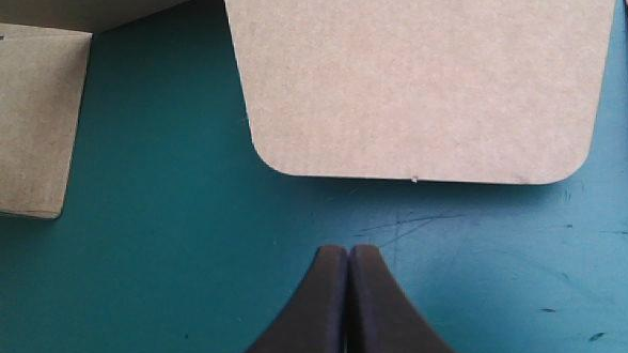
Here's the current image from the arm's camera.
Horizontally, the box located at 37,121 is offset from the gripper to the left.
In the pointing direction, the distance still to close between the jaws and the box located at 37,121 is 169 mm.
